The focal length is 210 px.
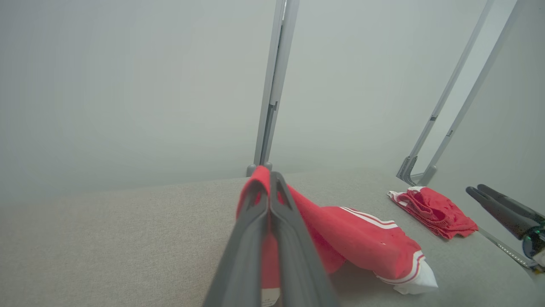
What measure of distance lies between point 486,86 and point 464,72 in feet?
0.41

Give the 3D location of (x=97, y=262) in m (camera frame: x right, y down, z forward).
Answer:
(-0.250, 0.142, 0.284)

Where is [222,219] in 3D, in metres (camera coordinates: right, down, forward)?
(-0.096, 0.107, 0.393)

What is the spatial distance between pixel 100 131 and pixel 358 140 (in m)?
1.04

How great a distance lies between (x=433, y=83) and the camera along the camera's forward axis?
1.06 m

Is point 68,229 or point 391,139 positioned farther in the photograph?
point 391,139

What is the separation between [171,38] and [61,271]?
21.99 inches

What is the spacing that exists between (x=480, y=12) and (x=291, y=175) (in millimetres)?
1276

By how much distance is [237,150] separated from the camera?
2.625 ft

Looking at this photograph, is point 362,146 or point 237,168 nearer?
point 237,168

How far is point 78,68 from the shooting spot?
1.606ft

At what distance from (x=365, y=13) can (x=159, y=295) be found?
0.98 m

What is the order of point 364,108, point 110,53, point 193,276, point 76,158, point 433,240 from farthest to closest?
point 364,108, point 76,158, point 110,53, point 433,240, point 193,276

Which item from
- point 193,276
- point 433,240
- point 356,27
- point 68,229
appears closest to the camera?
point 193,276

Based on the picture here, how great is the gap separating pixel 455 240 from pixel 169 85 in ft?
2.76

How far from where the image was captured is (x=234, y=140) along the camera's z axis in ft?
2.54

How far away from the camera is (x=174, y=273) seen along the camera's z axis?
0.29 meters

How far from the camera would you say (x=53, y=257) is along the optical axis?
11.02 inches

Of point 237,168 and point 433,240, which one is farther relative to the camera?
point 237,168

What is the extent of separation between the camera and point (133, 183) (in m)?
0.68

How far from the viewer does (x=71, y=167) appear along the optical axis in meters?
0.58

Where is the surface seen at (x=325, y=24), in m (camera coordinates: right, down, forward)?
(0.181, -0.474, 0.700)

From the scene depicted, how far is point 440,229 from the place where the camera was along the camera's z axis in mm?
462
